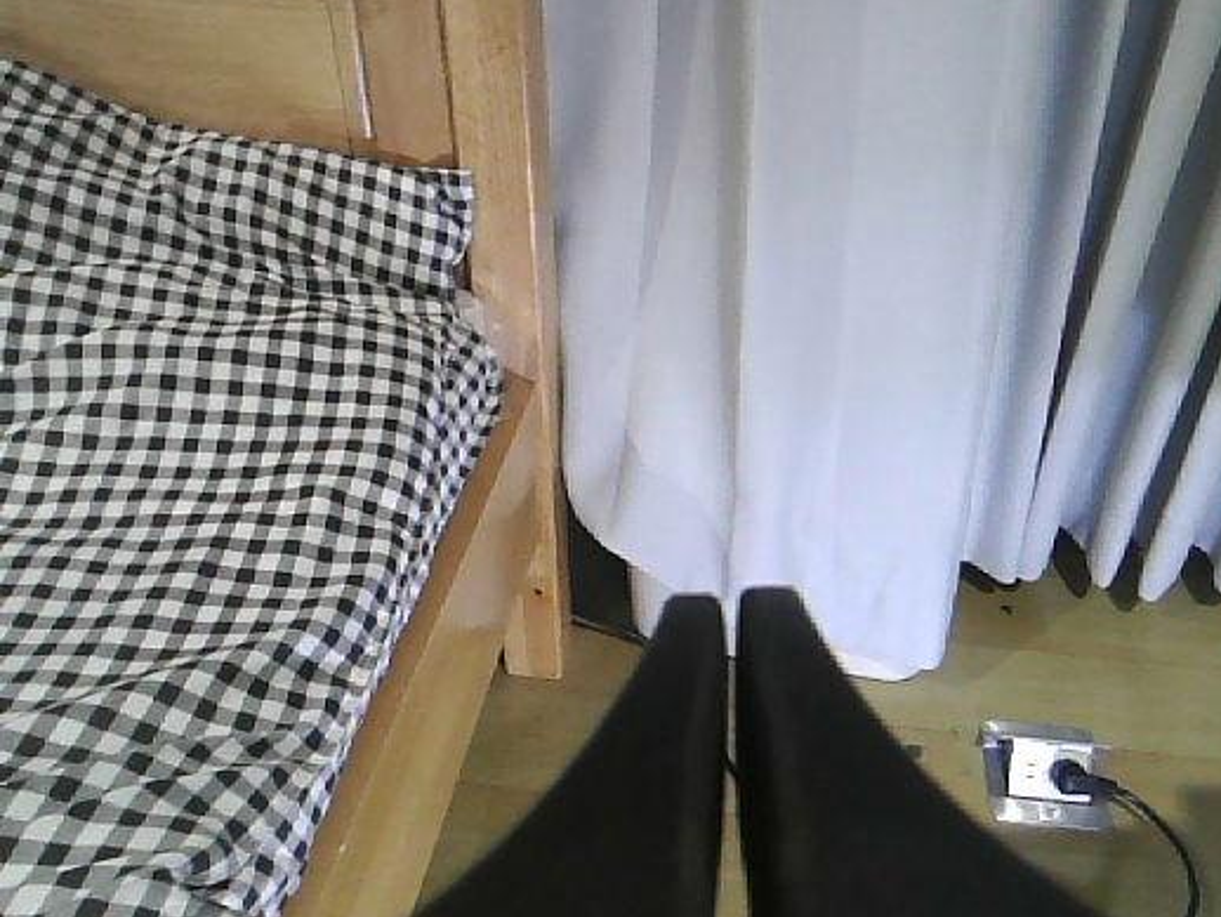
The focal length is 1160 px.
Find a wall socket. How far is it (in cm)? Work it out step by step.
Position in the image: (1019, 748)
Edges: (1042, 826), (1049, 725)
Span in the image = sqrt((1049 - 1042)^2 + (826 - 725)^2) = 101 px
True span ≈ 10.4 cm
Depth = focal length * true span / span in the image = 1160 * 10.4 / 101 = 119.4 cm
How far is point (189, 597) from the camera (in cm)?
65.5
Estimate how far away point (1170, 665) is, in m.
1.357
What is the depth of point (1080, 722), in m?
1.284
